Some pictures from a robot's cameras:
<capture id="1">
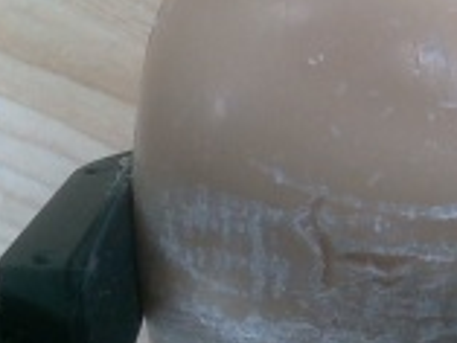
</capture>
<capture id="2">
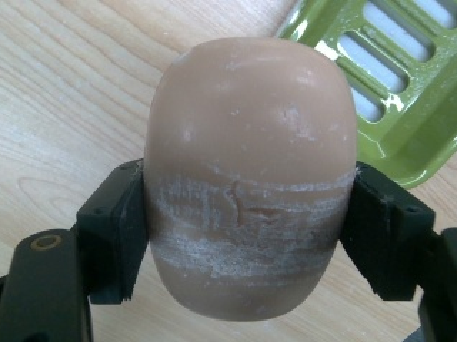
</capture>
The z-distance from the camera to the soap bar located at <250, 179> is 3 in.
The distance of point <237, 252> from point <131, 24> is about 5 in.
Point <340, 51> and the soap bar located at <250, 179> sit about 4 in from each other.
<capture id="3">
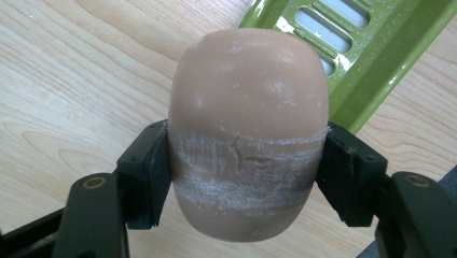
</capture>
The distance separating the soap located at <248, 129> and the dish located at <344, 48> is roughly 5 in.
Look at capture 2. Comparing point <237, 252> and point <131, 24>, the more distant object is point <131, 24>.
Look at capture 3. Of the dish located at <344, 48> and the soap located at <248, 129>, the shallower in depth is the soap.
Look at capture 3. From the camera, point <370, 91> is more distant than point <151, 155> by 3 in.
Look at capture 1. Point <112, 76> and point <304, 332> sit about 5 in from each other.
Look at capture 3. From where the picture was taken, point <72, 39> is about 6 in away.
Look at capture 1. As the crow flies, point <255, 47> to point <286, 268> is 1 in.
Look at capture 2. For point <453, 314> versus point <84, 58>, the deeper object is point <84, 58>.
